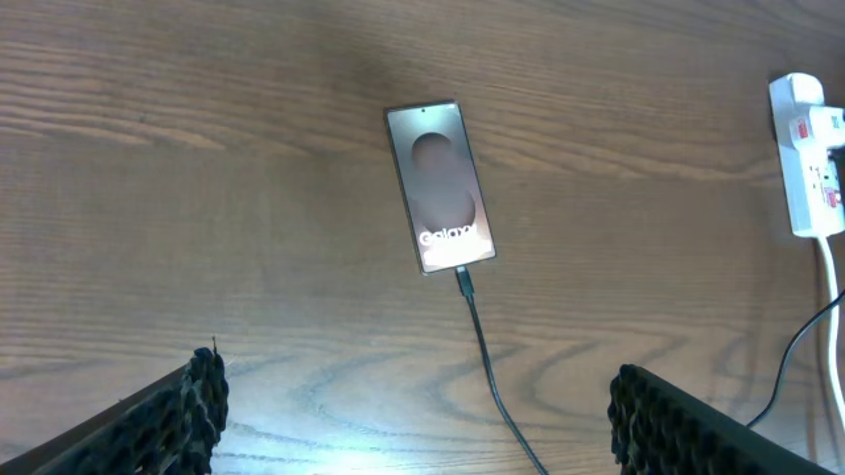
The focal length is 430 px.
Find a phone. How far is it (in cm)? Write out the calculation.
Location: (432, 156)
Edge pixels: (421, 105), (459, 266)
Span in the image = √((459 - 421)² + (266 - 105)²) = 165 px
Physical span ≈ 16.2 cm
Distance = focal length · physical span / span in the image = 430 · 16.2 / 165 = 42.2 cm
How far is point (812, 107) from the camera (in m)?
0.49
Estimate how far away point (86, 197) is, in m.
0.35
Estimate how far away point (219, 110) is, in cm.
38.7
